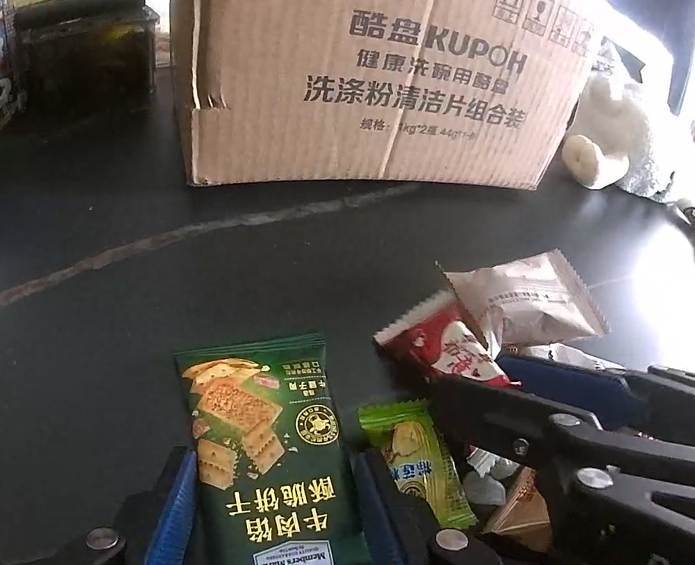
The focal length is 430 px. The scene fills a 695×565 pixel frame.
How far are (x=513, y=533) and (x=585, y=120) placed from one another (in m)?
0.416

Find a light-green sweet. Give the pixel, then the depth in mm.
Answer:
(414, 456), 121 mm

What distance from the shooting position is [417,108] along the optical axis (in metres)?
0.206

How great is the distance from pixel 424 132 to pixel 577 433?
0.178 m

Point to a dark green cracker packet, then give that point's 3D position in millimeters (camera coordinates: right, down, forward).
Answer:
(268,456), at (-21, 48, 111)

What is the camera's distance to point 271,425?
0.118 metres

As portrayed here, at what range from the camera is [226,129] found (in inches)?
7.06

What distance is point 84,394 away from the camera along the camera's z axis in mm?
119

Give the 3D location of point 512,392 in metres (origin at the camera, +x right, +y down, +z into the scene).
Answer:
(0.046, 0.028, 0.108)

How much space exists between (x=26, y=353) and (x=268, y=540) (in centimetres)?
11.0

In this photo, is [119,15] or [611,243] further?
[611,243]

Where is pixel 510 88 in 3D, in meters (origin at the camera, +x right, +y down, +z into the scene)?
(0.094, -0.110, 0.210)

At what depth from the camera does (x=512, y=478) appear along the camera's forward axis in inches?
4.95

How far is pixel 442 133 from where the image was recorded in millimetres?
222

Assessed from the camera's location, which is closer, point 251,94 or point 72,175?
point 251,94

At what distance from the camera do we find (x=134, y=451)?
11.2 centimetres

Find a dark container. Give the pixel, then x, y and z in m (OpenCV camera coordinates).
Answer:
(87, 60), at (-0.176, -0.172, 0.239)

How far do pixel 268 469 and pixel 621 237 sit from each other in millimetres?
327

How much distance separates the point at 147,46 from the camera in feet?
0.855

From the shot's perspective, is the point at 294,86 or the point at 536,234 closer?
the point at 294,86
